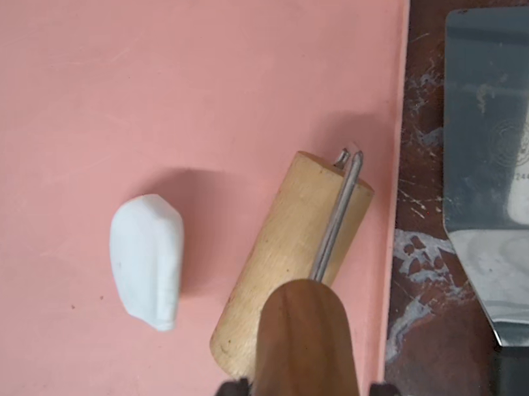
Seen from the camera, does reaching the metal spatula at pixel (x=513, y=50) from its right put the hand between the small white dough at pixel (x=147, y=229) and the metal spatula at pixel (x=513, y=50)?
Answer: No
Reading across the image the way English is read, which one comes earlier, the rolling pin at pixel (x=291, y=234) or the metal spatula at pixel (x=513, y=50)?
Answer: The rolling pin
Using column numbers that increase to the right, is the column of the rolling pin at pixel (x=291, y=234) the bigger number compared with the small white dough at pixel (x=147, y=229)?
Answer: Yes
